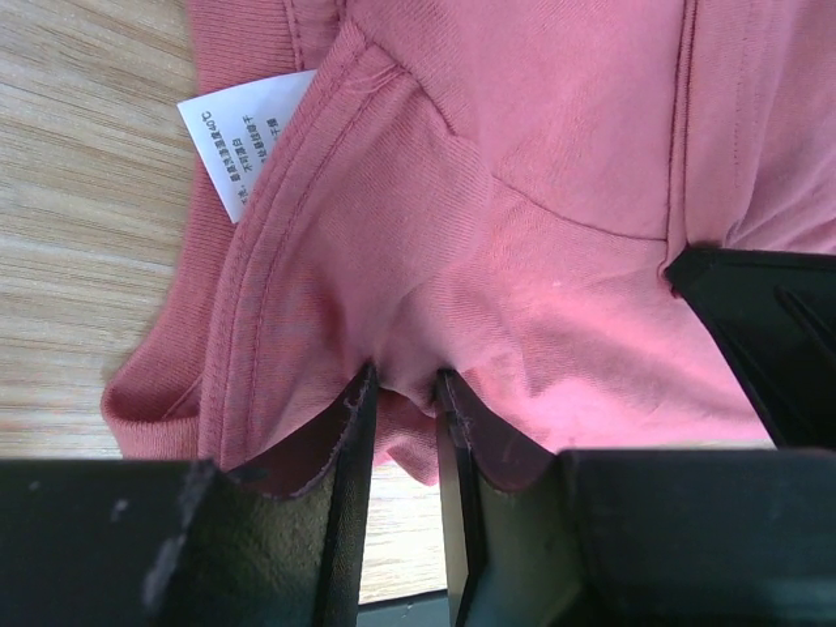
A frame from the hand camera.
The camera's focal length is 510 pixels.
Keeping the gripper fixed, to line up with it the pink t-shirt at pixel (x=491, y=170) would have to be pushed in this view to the left.
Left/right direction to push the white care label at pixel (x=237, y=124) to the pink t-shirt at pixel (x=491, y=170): right.
